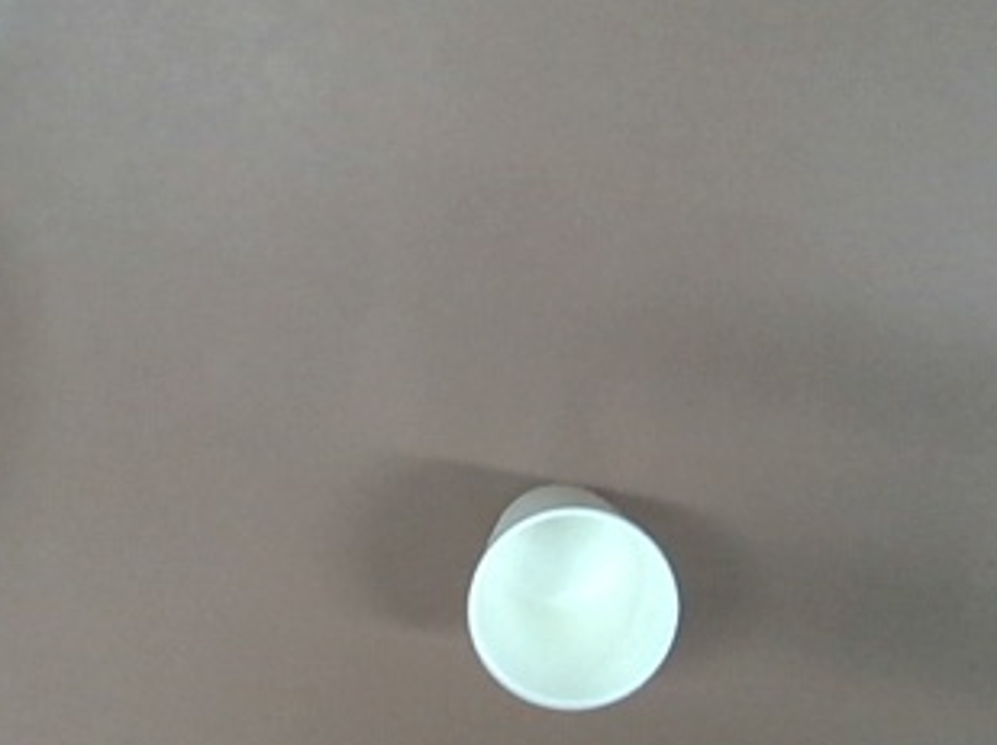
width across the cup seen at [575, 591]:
8cm
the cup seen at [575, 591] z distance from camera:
49cm
